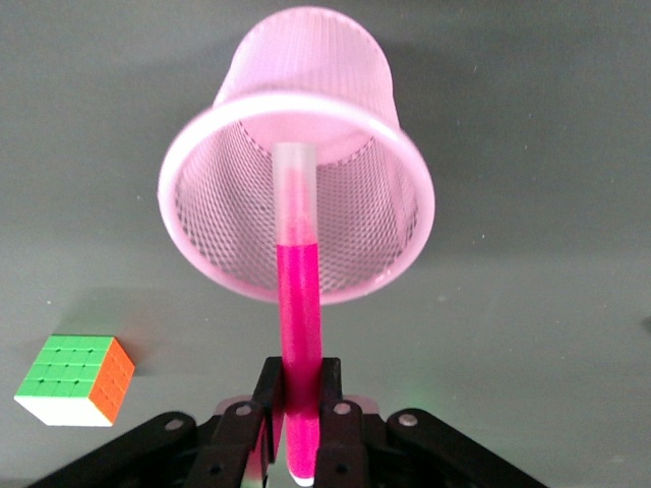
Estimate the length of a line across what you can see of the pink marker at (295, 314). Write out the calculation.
True span ~ 1.5 cm
Edge pixels: (280, 315), (321, 313)
Span in pixels = sqrt((321 - 280)**2 + (315 - 313)**2) = 41 px
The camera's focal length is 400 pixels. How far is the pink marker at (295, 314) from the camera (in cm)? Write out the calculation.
Depth = focal length * true span / span in pixels = 400 * 1.5 / 41 = 14.6 cm
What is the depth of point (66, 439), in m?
0.56
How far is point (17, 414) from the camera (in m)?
0.49
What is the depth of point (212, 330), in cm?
35.4
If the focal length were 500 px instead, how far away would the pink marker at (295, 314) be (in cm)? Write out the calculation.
Depth = focal length * true span / span in pixels = 500 * 1.5 / 41 = 18.3 cm
